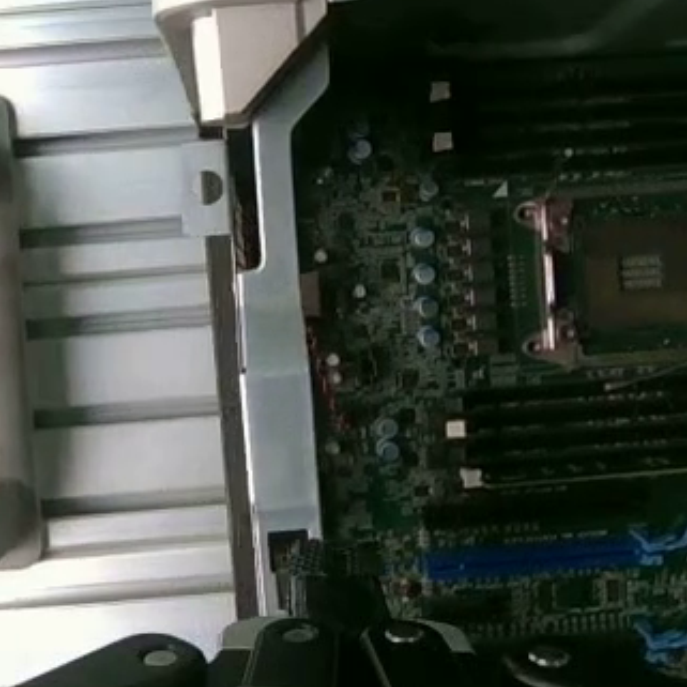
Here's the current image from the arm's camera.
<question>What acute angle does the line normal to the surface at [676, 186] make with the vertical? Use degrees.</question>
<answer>1</answer>
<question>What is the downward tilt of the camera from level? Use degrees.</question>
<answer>85</answer>
